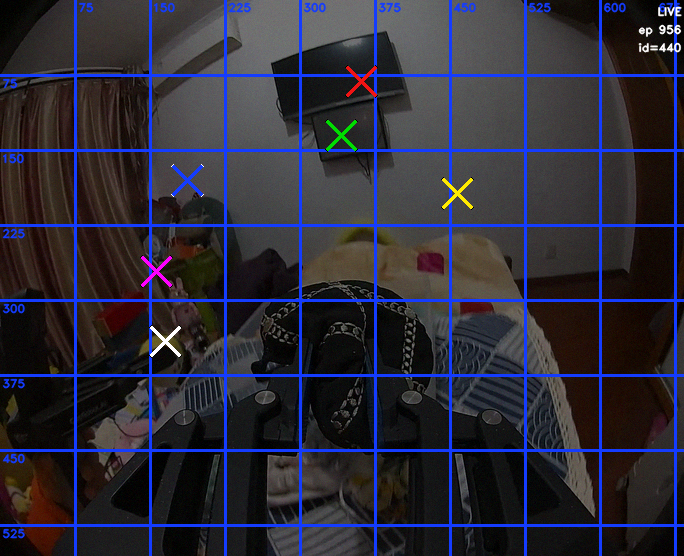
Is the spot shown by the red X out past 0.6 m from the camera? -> yes
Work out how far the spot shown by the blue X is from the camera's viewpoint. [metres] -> about 1.74 m
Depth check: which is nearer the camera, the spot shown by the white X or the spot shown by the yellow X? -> the spot shown by the white X
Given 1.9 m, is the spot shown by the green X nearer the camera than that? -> yes
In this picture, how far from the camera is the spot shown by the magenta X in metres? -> about 1.56 m
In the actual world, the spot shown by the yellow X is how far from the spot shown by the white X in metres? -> about 1.56 m
